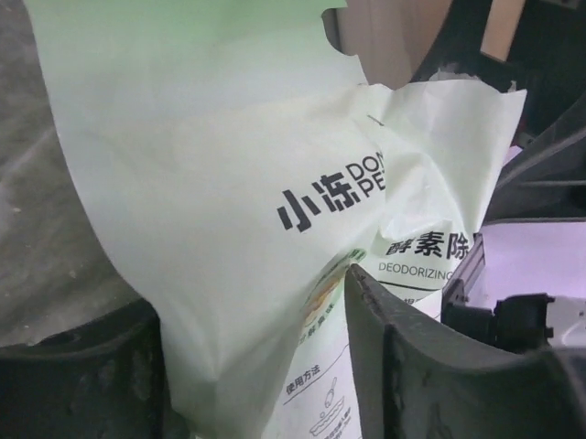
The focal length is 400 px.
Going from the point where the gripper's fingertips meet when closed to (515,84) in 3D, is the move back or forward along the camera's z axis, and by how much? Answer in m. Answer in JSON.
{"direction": "forward", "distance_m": 0.074}

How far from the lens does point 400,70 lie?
0.315 m

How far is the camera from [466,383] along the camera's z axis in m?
0.046

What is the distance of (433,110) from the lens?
16.1 cm

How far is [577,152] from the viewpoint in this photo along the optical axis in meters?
0.187

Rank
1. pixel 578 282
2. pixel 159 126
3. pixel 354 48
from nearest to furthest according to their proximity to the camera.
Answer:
pixel 159 126 → pixel 354 48 → pixel 578 282

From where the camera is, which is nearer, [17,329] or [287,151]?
[287,151]

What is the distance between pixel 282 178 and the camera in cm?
11.7

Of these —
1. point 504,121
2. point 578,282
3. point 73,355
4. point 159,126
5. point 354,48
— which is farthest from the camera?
point 578,282

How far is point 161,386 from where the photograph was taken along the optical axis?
92mm

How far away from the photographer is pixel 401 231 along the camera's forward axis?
0.154 metres

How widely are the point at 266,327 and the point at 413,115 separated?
107mm

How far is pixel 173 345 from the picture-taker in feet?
0.305

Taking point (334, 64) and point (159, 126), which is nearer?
point (159, 126)

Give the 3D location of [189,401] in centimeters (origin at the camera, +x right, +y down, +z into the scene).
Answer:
(-2.6, 4.5, 9.8)

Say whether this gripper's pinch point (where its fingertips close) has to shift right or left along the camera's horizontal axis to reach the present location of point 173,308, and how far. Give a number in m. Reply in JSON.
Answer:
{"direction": "left", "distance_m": 0.024}

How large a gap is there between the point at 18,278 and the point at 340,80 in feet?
0.500

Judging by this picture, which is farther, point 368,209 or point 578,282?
point 578,282

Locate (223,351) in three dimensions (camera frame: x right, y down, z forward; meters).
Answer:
(-0.016, 0.032, 0.094)

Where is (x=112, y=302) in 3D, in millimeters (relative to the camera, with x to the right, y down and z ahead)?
(-89, 41, 194)

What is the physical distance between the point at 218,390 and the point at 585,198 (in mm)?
206

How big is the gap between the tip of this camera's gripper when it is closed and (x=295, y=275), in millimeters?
40

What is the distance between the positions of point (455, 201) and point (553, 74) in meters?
0.112

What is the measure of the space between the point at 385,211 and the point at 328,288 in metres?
0.035

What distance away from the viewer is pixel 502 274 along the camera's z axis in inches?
31.70

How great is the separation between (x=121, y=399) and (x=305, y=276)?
0.057 meters

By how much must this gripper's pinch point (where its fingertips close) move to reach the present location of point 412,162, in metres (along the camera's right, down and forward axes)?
(0.052, -0.041, 0.008)
